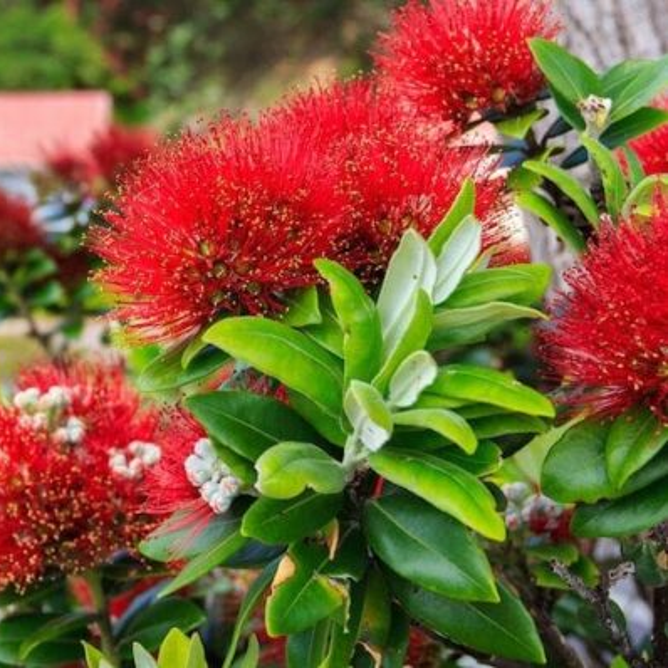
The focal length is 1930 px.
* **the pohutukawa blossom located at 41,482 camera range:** 1.05 metres
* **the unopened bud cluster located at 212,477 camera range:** 0.90 metres
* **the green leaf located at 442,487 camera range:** 0.83 metres
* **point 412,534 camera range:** 0.87 metres
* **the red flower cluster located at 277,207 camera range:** 0.89 metres
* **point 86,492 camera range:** 1.06 metres
